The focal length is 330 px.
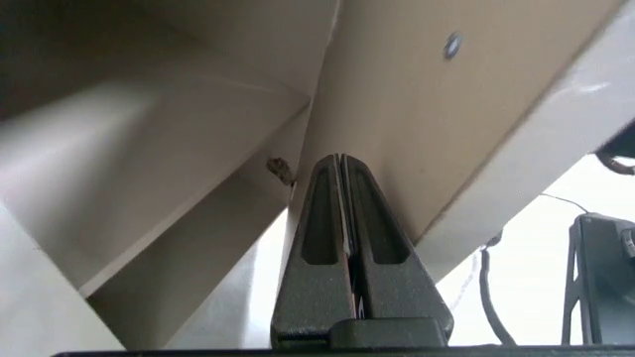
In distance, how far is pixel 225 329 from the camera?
0.649 meters

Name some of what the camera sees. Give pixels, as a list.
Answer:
- shelf board (139, 170)
